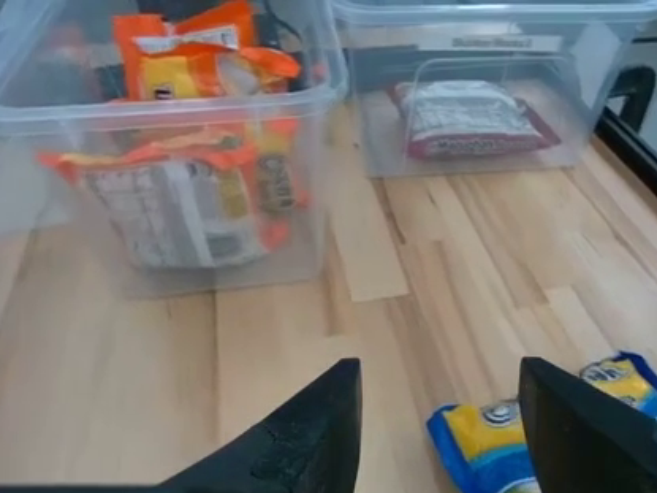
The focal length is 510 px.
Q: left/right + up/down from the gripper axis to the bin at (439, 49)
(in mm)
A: The gripper should go 20 mm right and 88 mm up.
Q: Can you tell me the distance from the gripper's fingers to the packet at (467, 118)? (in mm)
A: The packet at (467, 118) is 362 mm away.
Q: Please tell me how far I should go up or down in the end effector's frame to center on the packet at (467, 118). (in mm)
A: It's 38 mm up in the gripper's frame.
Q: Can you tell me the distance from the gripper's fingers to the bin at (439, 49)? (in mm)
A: The bin at (439, 49) is 339 mm away.
